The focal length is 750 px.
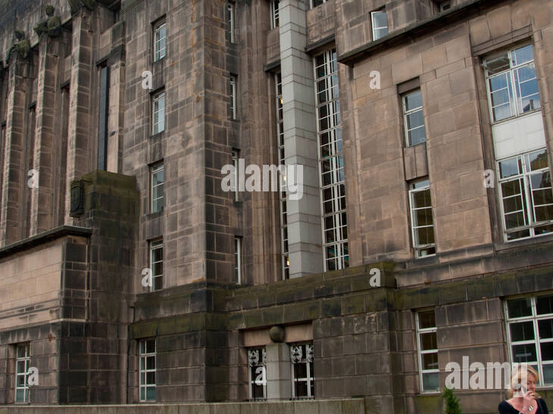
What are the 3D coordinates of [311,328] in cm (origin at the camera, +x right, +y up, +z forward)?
(138, -479, 2947)

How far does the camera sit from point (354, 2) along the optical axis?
31.5 meters

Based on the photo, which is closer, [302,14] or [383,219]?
[383,219]

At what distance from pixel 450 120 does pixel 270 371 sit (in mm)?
12739

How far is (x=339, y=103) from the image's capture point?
3333 cm

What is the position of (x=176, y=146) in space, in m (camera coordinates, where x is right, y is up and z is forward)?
(-4.86, 2.91, 36.29)

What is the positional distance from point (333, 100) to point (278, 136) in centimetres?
337

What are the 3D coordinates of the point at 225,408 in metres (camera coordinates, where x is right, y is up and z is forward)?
(-1.43, -5.62, 20.81)

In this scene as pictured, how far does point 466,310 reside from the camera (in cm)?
2450

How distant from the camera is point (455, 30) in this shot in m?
26.9

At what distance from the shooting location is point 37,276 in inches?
1470

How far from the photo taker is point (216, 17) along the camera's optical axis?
37.2m

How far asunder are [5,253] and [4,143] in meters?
16.4

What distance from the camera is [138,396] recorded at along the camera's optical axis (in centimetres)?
3609

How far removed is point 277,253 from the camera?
35.4 meters

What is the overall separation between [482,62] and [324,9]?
431 inches

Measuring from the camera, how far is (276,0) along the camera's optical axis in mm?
38498

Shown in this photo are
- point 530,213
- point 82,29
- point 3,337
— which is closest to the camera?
point 530,213

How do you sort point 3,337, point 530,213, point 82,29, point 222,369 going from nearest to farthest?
1. point 530,213
2. point 222,369
3. point 3,337
4. point 82,29

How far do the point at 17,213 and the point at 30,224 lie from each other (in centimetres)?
342

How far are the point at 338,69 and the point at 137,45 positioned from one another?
12315 millimetres

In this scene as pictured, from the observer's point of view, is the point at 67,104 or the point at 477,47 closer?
the point at 477,47

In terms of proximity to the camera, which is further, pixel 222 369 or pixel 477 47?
pixel 222 369
